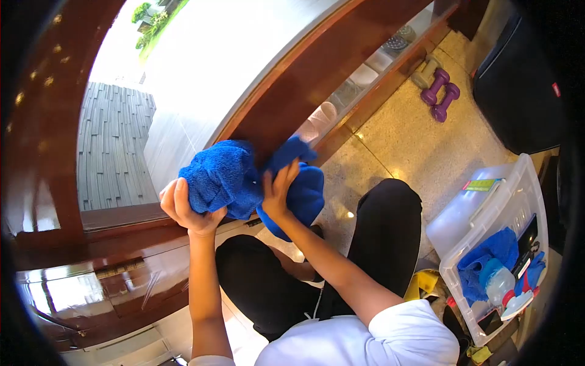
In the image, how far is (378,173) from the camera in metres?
0.60

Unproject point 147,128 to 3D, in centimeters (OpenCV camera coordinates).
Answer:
(-184.5, -68.0, 188.1)

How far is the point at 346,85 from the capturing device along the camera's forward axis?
67.6 cm

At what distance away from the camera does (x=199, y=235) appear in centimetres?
27.7

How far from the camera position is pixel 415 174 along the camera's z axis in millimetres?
539

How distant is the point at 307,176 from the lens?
0.48 meters

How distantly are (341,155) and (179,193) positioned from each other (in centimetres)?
58.1

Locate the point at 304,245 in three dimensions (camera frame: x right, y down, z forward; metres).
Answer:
(0.036, 0.136, 0.369)

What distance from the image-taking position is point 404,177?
557mm

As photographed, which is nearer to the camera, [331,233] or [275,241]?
[331,233]

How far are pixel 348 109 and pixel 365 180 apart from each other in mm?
276

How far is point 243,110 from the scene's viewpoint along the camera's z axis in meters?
0.21

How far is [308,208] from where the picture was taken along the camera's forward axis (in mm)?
452

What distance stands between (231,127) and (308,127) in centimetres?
58.2

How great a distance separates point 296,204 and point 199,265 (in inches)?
10.43

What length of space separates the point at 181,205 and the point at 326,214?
583 millimetres

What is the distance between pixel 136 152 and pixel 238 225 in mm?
1874

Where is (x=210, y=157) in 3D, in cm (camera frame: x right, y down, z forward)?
(-8.7, -2.6, 20.0)

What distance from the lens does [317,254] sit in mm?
350
